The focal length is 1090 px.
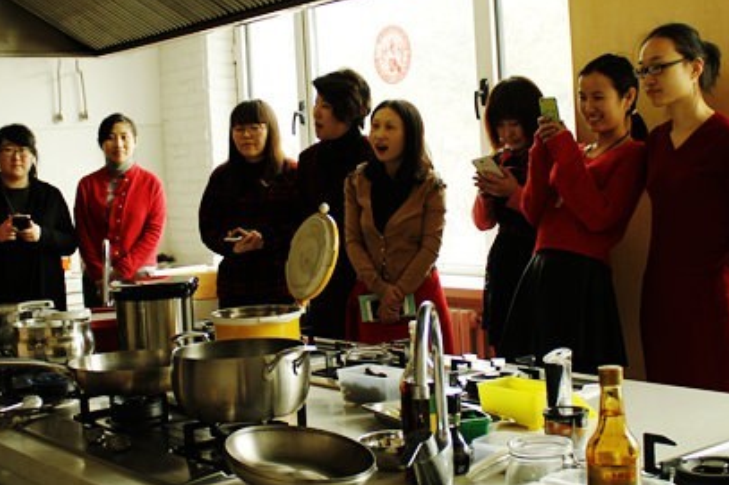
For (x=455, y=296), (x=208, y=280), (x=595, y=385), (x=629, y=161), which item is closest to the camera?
(x=595, y=385)

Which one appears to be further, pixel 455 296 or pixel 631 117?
pixel 455 296

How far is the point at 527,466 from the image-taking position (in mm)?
1681

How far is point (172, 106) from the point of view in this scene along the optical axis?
23.1 feet

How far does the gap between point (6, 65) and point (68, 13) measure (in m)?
3.55

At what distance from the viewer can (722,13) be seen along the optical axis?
3.49m

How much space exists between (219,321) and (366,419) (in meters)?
0.47

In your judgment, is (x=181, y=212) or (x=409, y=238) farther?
(x=181, y=212)

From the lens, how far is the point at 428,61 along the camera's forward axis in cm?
550

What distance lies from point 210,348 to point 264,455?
377mm

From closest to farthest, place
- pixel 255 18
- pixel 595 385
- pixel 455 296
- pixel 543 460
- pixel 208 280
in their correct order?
pixel 543 460
pixel 595 385
pixel 255 18
pixel 455 296
pixel 208 280

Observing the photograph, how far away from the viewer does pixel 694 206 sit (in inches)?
124

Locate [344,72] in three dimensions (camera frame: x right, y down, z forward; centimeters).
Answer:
(-8, -65, 412)

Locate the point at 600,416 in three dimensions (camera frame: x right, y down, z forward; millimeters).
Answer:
(295, 217, 1397)

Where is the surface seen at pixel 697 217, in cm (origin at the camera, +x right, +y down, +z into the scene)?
(94, -7, 314)

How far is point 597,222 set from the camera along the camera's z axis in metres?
3.35

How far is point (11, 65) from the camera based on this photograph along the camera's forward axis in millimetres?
6433

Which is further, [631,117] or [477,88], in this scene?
[477,88]

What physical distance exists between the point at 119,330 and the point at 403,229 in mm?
1358

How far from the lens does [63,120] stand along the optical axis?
21.9ft

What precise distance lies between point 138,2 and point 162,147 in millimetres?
4290

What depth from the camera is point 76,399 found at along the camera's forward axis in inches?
98.8

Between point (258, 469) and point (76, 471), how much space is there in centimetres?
45
